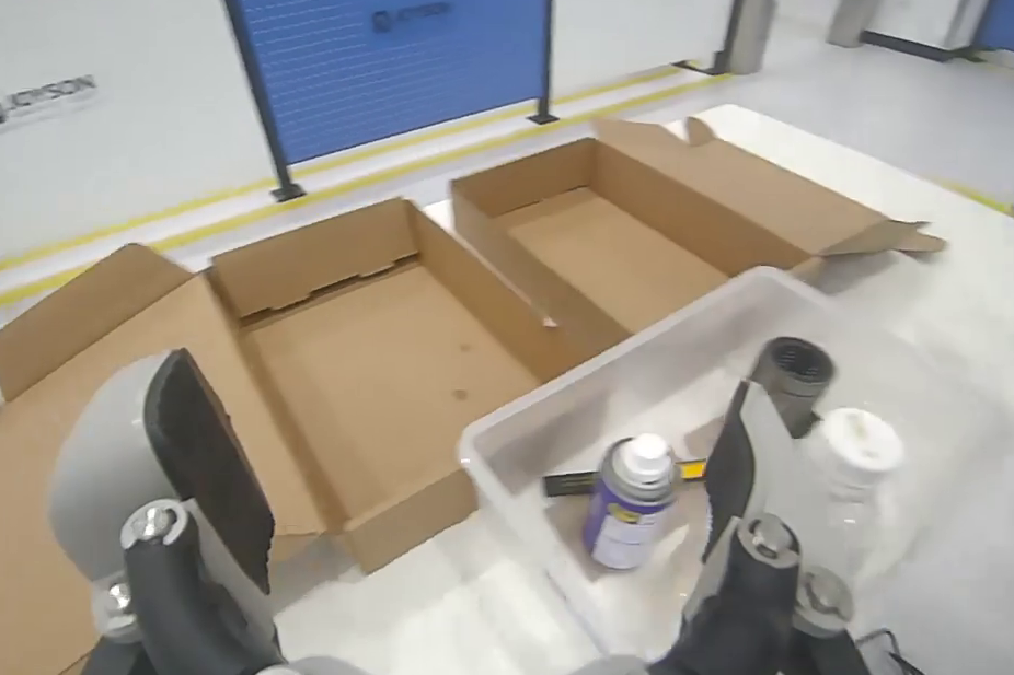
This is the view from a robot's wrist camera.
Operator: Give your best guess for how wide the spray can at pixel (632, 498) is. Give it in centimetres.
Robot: ~4.2 centimetres
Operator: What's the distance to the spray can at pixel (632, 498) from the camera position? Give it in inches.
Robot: ~10.9 inches
